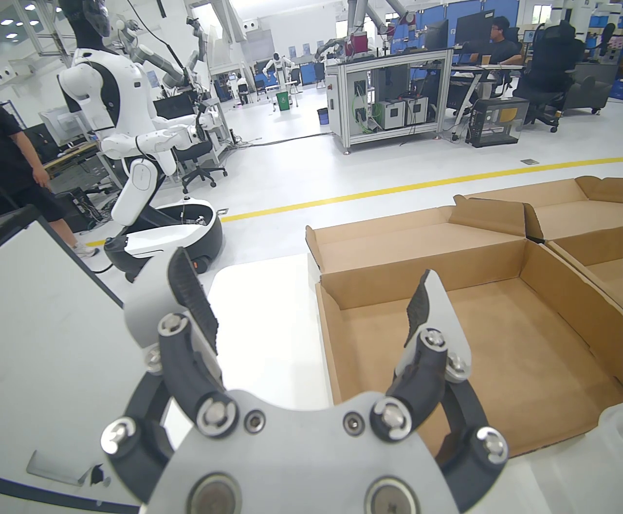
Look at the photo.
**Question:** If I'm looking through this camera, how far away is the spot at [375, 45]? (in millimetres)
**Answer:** 2748 mm

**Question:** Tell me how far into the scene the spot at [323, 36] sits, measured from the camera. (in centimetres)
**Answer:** 480.0 cm

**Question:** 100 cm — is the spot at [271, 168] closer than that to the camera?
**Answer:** No

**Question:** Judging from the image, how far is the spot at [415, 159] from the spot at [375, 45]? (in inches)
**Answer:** 66.0 in

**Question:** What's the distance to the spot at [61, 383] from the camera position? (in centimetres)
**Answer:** 35.9 cm

